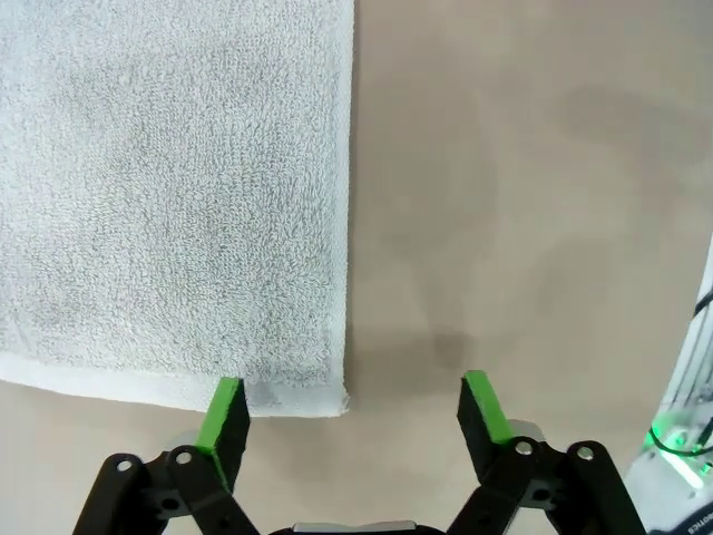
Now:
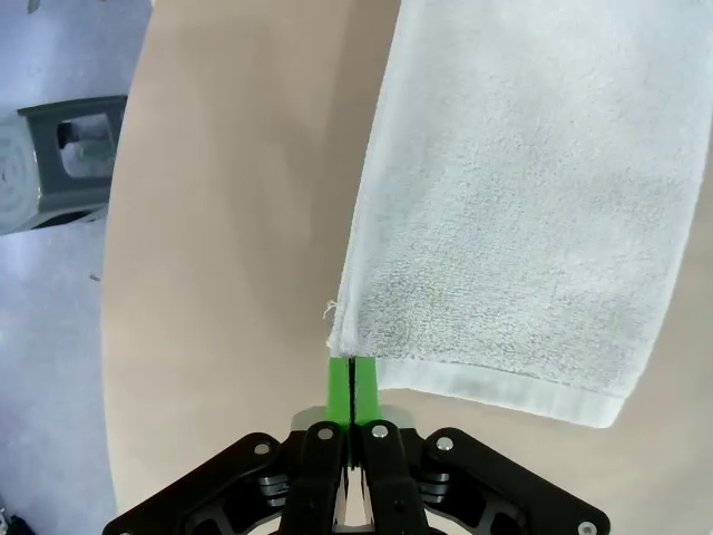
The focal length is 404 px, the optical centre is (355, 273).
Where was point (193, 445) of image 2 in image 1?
out of view
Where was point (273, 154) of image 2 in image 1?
out of view
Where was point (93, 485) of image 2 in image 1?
out of view
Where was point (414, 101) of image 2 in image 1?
out of view
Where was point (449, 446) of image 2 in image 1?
on the gripper
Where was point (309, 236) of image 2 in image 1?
out of view
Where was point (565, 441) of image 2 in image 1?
[94, 450]
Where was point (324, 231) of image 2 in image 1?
out of view
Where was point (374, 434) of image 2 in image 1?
on the gripper
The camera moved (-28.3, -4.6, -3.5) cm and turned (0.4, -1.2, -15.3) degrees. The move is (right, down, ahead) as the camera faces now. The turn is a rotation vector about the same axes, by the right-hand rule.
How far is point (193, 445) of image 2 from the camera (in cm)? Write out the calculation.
Match in image 1: out of view, so can't triangulate
Depth by eye ≈ 22.7 cm
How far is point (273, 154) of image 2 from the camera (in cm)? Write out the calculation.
Match in image 1: out of view, so can't triangulate
Depth by eye ≈ 17.2 cm
